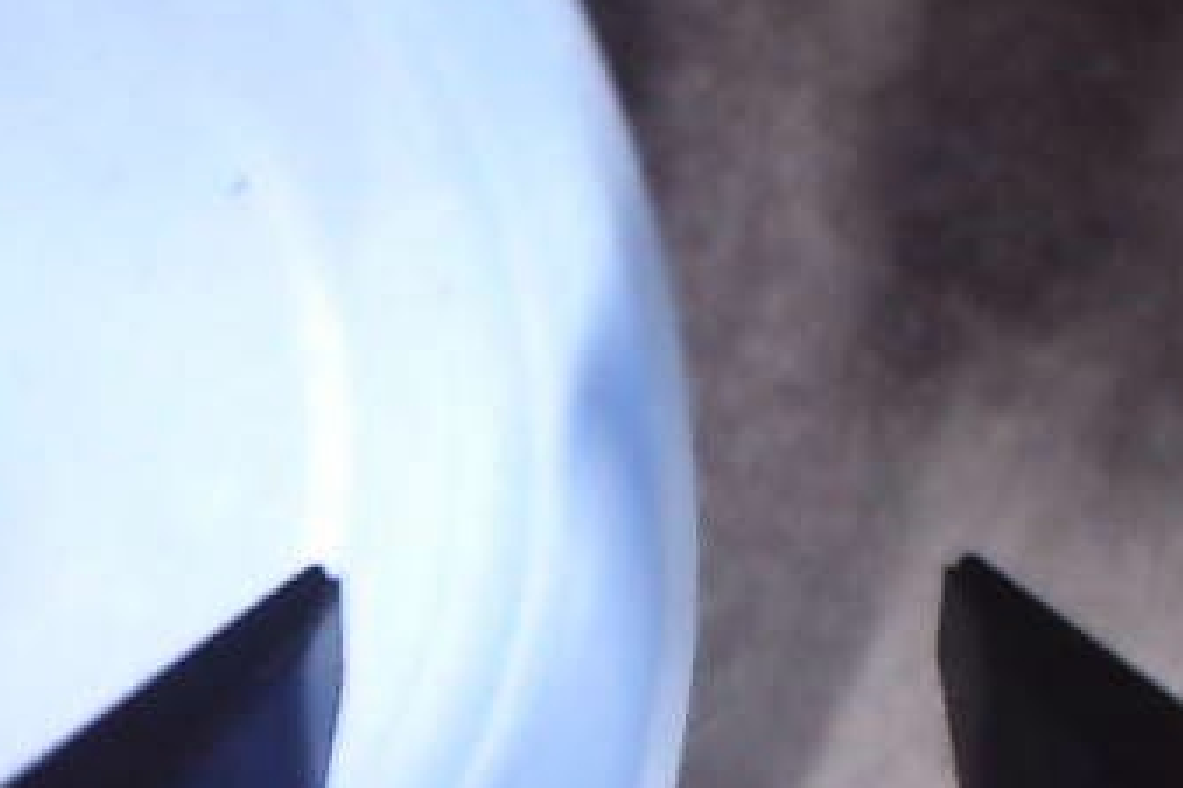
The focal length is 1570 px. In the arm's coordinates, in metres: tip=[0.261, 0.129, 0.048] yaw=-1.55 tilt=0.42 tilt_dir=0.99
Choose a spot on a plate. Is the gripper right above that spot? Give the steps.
Plate: pixel (71, 204)
Spot straight below the gripper: (663, 594)
Error right in the image: about -0.068 m
Error up in the image: about 0.025 m
Image right, in the arm's axes = (cos(yaw), sin(yaw)) = (cos(-1.55), sin(-1.55)) = (0.021, -1.000)
Image up, in the arm's axes = (-sin(yaw), cos(yaw)) = (1.000, 0.021)
Move = error right * image right + error up * image up = -0.068 * (0.021, -1.000) + 0.025 * (1.000, 0.021) = (0.024, 0.069) m
New position = tip + move = (0.261, 0.129) + (0.024, 0.069) = (0.285, 0.198) m
Length of the move = sqrt(0.024^2 + 0.069^2) = 0.073 m
Lined up (within 0.02 m)? 0.073 >= 0.02, so no
